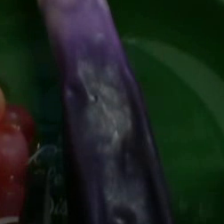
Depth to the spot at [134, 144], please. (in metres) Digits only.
0.174
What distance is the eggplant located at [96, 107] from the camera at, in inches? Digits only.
6.9
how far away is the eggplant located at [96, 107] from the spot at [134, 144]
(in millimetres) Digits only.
17
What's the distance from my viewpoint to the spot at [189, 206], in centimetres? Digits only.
23.5
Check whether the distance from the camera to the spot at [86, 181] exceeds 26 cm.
nope
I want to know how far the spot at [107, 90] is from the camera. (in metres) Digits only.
0.176
